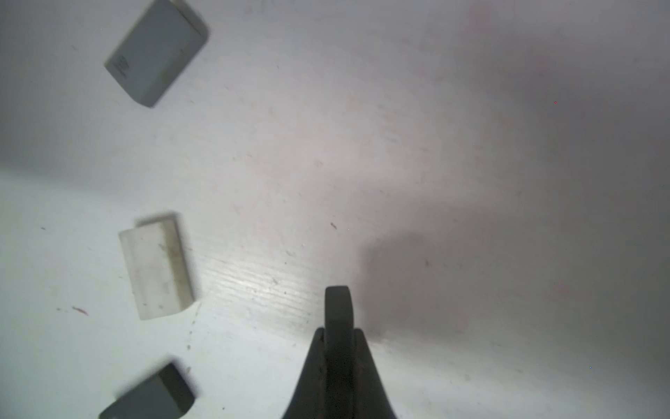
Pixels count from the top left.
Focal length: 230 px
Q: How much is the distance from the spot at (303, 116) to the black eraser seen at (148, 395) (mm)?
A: About 157mm
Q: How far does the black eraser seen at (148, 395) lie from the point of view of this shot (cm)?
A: About 12.3cm
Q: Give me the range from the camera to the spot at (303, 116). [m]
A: About 0.116m
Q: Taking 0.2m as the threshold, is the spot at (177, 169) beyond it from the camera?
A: No
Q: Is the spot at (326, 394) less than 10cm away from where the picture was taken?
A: Yes
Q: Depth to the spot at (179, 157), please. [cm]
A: About 12.2cm
